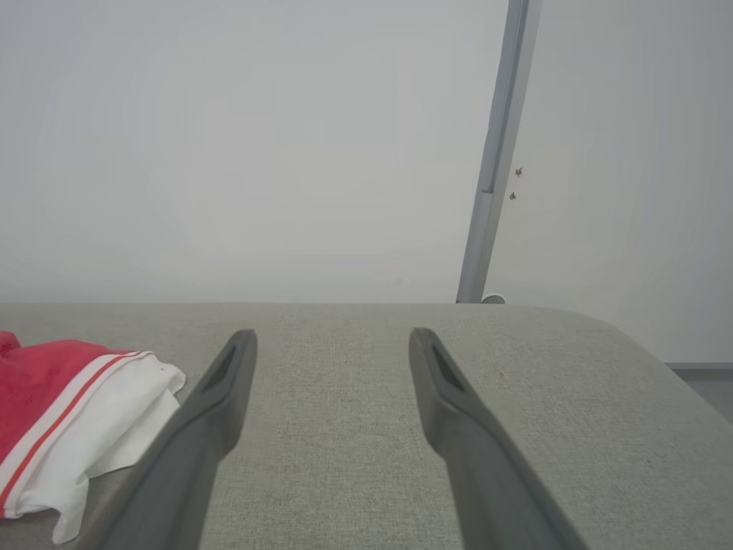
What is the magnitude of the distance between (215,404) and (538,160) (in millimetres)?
664

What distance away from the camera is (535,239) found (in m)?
0.692

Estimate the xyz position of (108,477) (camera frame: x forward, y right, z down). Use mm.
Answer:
(218, -161, 128)

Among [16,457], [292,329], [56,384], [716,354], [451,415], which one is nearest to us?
[451,415]

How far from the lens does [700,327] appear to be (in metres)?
0.807

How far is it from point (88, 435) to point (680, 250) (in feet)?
2.973

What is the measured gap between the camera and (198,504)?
6.5cm

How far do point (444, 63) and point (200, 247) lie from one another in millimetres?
428

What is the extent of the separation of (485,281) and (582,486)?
1.598ft

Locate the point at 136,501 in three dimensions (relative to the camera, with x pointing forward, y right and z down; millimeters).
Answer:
(54, -35, 35)

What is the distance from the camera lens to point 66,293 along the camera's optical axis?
22.22 inches

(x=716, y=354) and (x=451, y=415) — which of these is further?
(x=716, y=354)

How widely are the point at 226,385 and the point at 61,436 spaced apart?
0.197 m

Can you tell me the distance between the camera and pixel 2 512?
0.163 m

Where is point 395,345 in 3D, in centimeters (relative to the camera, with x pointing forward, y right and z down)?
(36.5, 2.7, 6.7)

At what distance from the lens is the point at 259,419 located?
0.268 metres

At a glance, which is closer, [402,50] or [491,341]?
[491,341]

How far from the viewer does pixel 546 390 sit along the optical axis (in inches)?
12.71

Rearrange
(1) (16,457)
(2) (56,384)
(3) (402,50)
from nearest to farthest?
(1) (16,457), (2) (56,384), (3) (402,50)

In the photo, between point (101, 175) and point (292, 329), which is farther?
point (101, 175)

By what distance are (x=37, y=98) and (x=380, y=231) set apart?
50.4cm

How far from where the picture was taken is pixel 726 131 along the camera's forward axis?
63.6 cm

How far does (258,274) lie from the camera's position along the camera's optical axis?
593mm
